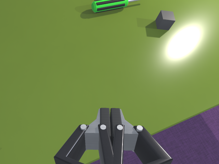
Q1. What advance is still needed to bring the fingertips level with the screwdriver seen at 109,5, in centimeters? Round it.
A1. 24

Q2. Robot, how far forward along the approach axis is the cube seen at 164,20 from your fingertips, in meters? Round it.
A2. 0.21

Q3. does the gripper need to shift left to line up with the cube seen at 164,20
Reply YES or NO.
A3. NO

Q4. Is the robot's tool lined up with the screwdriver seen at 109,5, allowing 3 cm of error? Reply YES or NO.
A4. NO

